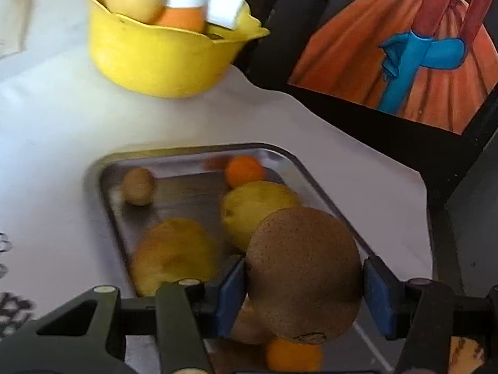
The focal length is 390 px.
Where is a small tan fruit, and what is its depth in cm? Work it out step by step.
Location: (138, 185)
Edge pixels: (133, 206), (142, 167)
Apparent size = sqrt((142 - 133)**2 + (206 - 167)**2) = 40 px
Real size ~ 2.9 cm
Distance = focal length * real size / apparent size = 390 * 2.9 / 40 = 28.3 cm
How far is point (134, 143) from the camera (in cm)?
32.8
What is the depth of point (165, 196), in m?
0.295
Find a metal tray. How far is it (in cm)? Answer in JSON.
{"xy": [301, 168], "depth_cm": 37.4}
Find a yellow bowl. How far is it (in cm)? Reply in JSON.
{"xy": [164, 56], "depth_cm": 33.9}
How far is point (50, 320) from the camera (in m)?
0.072
